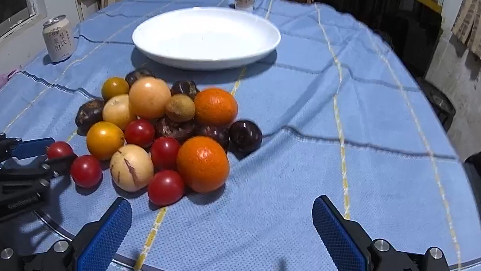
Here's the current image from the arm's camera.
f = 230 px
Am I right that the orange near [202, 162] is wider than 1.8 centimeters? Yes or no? yes
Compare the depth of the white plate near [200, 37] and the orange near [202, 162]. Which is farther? the white plate
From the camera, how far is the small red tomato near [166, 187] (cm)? 16.6 centimeters
